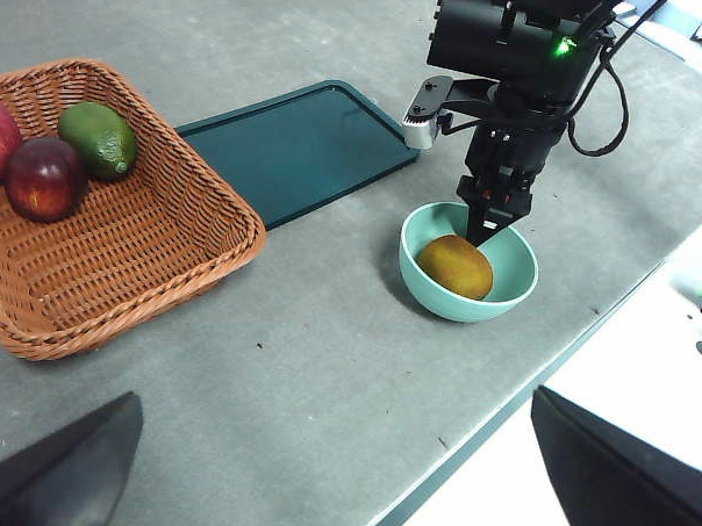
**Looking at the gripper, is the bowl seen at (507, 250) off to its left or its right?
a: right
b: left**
a

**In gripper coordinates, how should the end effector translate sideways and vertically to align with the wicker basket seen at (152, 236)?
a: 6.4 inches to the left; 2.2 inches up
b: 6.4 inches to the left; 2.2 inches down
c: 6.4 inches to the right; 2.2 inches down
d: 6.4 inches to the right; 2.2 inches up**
b

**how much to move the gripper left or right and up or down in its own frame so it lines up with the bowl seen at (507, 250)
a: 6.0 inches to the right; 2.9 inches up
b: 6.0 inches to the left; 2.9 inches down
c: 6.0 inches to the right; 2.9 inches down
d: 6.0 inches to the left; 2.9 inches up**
c

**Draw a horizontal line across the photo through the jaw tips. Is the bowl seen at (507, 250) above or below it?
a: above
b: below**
a

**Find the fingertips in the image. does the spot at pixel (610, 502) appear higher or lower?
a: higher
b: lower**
b

